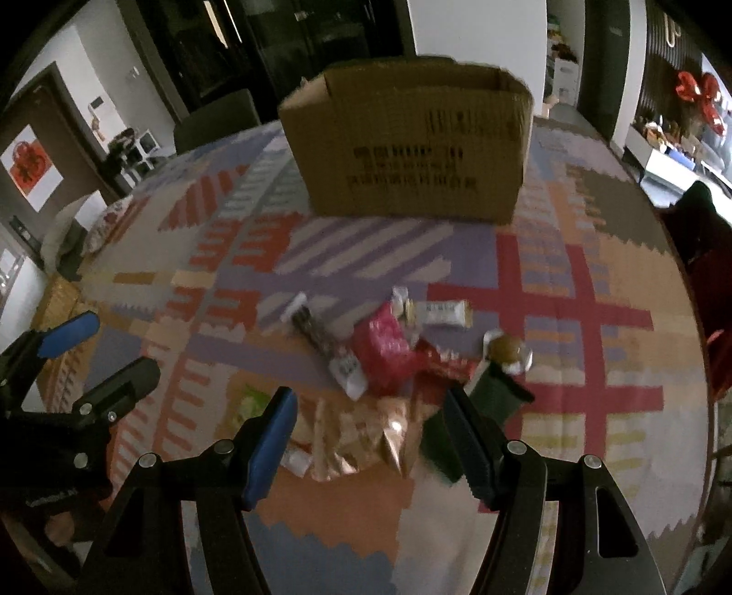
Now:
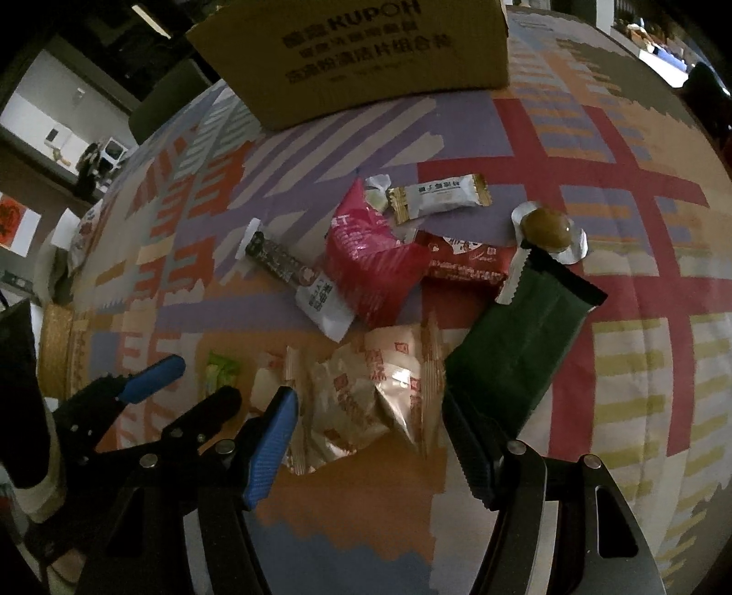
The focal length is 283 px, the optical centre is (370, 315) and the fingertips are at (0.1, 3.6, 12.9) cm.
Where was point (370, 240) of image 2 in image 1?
[392, 343]
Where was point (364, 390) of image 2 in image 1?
[375, 432]
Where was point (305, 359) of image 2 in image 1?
[331, 408]
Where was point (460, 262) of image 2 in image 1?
[443, 365]
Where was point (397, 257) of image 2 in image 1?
[407, 358]
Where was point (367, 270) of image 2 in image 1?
[388, 363]
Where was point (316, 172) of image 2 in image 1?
[353, 267]
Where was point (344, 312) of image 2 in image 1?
[363, 382]
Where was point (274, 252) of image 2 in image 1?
[317, 327]
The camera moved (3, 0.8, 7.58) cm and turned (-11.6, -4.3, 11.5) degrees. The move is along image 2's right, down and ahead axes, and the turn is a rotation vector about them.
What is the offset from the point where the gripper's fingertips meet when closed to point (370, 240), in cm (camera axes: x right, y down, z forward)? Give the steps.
Match in image 1: (392, 343)
Lens distortion: small
With the camera's turn undone = (392, 343) rotated by (11.6, 4.3, -11.5) degrees = (413, 279)
Parallax in x = 413 - 370 = 43 px
Pixels from centre = 413 - 370 = 43 px
Depth = (focal length · move right - pixels from centre · move ahead) / parallax = (283 · 3 - 43 · 7.58) / 43 = (849 - 325.94) / 43 = 523.06 / 43 = 12.2 cm
Right of the camera = (x - centre x) · depth / focal length = (370 - 370) · 12.2 / 283 = 0.0 cm
Down from the camera = (y - centre y) · depth / focal length = (240 - 315) · 12.2 / 283 = -3.2 cm
From the fingertips = (right, down, depth) - fingertips = (0.0, -3.2, 12.2) - (0.1, 3.6, 12.9) = (-0.1, -6.8, -0.7) cm
Would the fingertips close on that exact spot? no
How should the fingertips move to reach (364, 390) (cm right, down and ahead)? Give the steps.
Match in image 1: (375, 432)
Lens distortion: small
With the camera's turn undone = (375, 432) rotated by (11.6, 4.3, -11.5) degrees = (412, 365)
Parallax in x = 412 - 364 = 48 px
Pixels from centre = 412 - 370 = 42 px
Depth = (focal length · move right - pixels from centre · move ahead) / parallax = (283 · 3 - 42 · 7.58) / 48 = (849 - 318.36) / 48 = 530.64 / 48 = 11.1 cm
Right of the camera = (x - centre x) · depth / focal length = (364 - 370) · 11.1 / 283 = -0.2 cm
Down from the camera = (y - centre y) · depth / focal length = (390 - 315) · 11.1 / 283 = 2.9 cm
From the fingertips = (right, down, depth) - fingertips = (-0.2, 2.9, 11.1) - (0.1, 3.6, 12.9) = (-0.3, -0.7, -1.8) cm
Would the fingertips close on that exact spot? maybe
